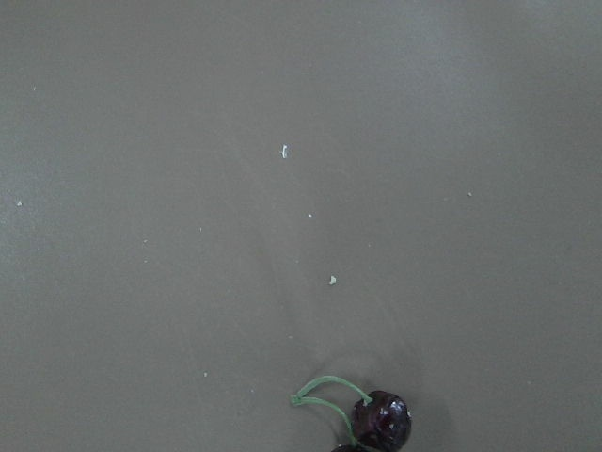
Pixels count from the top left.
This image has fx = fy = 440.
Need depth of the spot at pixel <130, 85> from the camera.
The estimated depth of the spot at pixel <130, 85> from the camera is 24.4 centimeters.
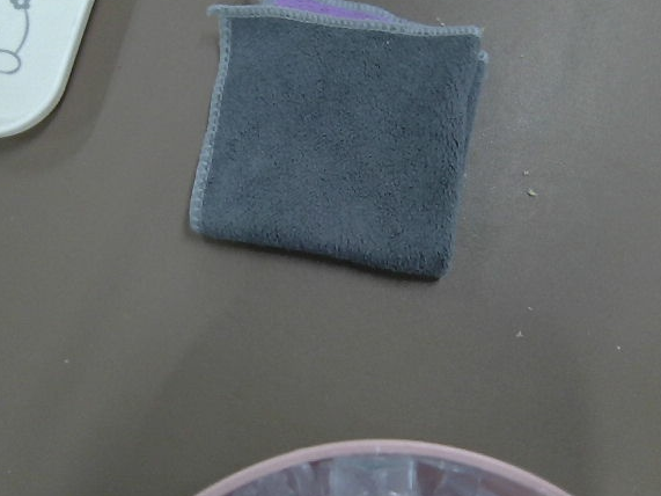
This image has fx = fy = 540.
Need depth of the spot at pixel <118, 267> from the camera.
The estimated depth of the spot at pixel <118, 267> from the camera is 25.4 centimeters.
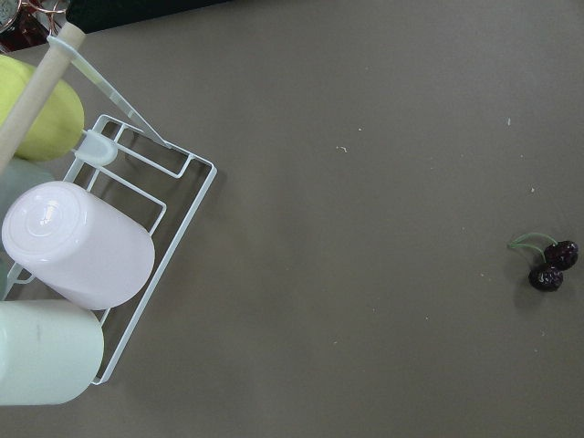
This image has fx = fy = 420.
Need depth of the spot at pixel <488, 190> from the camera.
The estimated depth of the spot at pixel <488, 190> from the camera is 40.6 centimeters.
